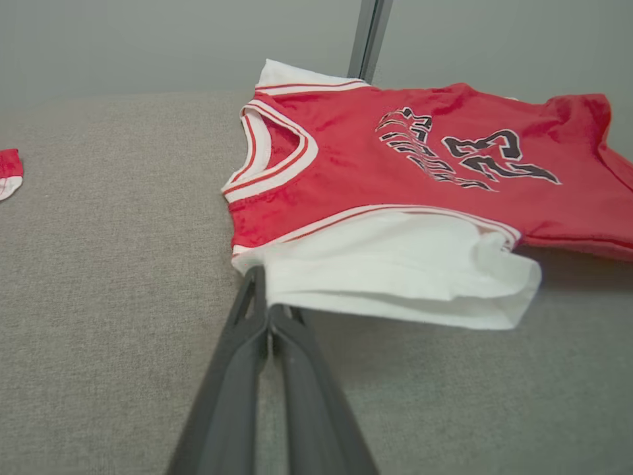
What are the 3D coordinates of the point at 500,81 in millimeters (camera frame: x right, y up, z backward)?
(459, 391, -871)

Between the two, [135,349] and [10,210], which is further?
[10,210]

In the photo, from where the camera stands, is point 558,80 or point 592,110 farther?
point 558,80

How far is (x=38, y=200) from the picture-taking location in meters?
0.24

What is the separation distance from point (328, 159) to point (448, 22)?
65.5cm

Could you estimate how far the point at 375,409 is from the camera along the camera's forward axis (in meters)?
0.18

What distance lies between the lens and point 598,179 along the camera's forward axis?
0.33m

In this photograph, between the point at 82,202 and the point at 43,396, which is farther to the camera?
the point at 82,202

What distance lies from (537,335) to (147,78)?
76.6 cm

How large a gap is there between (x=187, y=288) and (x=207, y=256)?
28 mm

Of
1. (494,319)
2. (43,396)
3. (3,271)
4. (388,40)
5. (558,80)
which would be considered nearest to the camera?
(494,319)

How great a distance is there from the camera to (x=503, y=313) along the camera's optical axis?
13.0 centimetres

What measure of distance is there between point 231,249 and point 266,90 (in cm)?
23.2

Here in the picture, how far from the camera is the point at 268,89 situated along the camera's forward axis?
0.38 metres

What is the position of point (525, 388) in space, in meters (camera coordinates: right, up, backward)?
(0.126, -0.092, -0.203)

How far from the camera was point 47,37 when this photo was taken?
54.6 cm

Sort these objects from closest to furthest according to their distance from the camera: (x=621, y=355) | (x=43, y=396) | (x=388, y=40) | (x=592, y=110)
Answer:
(x=43, y=396), (x=621, y=355), (x=592, y=110), (x=388, y=40)

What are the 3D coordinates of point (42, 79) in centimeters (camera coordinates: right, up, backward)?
(-55.1, 32.3, -58.8)

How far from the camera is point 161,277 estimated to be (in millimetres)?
206

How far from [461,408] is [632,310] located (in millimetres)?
168

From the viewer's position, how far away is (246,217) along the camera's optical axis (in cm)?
24.3

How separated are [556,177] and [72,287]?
1.346 feet

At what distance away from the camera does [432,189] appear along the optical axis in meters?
0.28
